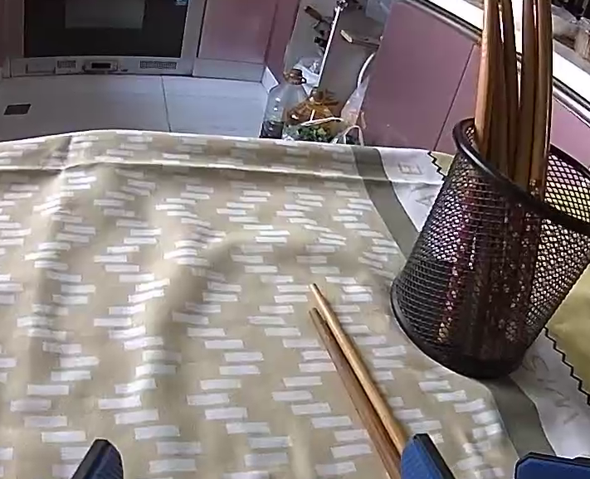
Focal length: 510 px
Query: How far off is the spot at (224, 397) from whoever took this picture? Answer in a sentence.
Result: The spot at (224, 397) has a depth from the camera of 0.193 m.
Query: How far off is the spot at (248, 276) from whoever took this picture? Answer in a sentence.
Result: The spot at (248, 276) has a depth from the camera of 0.253 m.
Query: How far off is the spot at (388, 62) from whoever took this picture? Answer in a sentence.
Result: The spot at (388, 62) has a depth from the camera of 1.381 m.
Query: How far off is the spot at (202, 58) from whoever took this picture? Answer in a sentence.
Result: The spot at (202, 58) has a depth from the camera of 2.379 m.
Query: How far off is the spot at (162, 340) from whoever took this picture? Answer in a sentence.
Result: The spot at (162, 340) has a depth from the camera of 0.206 m.
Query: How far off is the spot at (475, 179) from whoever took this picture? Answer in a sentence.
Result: The spot at (475, 179) has a depth from the camera of 0.203 m.
